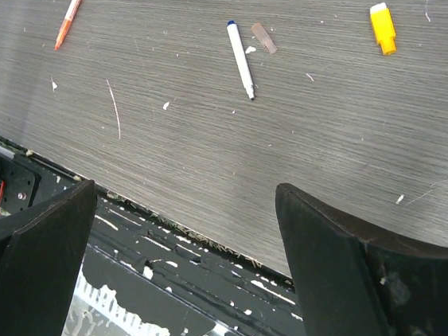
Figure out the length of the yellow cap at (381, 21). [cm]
4.2 centimetres

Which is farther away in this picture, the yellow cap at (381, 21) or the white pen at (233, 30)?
The white pen

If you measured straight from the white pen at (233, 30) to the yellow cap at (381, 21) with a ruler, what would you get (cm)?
12.7 centimetres

